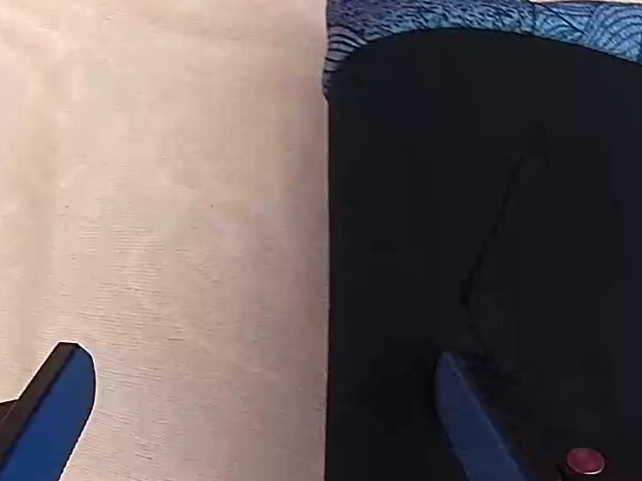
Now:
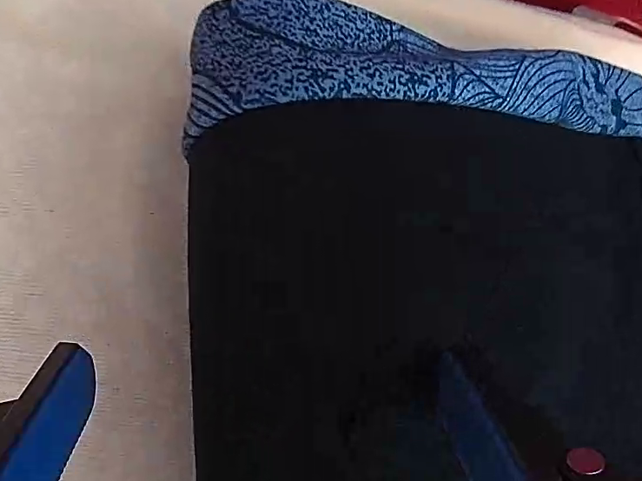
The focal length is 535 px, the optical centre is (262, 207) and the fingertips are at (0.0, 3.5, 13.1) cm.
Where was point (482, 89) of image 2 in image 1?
[560, 23]
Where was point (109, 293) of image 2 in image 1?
[260, 239]
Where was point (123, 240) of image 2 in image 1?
[273, 192]
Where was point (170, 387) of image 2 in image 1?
[311, 320]
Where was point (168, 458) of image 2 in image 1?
[308, 389]
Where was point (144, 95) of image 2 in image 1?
[289, 69]
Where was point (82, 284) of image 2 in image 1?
[235, 231]
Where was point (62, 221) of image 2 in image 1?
[217, 176]
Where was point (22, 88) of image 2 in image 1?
[180, 66]
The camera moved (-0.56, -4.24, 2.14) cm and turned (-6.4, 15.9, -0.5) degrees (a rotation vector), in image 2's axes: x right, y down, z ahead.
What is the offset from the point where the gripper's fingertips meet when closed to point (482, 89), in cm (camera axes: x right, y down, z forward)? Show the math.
In image 1: (560, 23)
Lens distortion: too large to triangulate
Depth ~ 13.8 cm
Right of the camera ~ 6.1 cm
Down from the camera ~ -3.3 cm
From the fingertips = (right, down, depth) - fingertips = (6.1, -3.3, 13.8) - (0.0, 3.5, 13.1) = (6.1, -6.8, 0.7) cm
Between the fingers? no
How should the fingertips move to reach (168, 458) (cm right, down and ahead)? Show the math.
In image 1: (308, 389)
Lens distortion: too large to triangulate
Depth ~ 16.9 cm
Right of the camera ~ -3.3 cm
Down from the camera ~ 8.7 cm
From the fingertips = (right, down, depth) - fingertips = (-3.3, 8.7, 16.9) - (0.0, 3.5, 13.1) = (-3.3, 5.2, 3.8) cm
Between the fingers? no
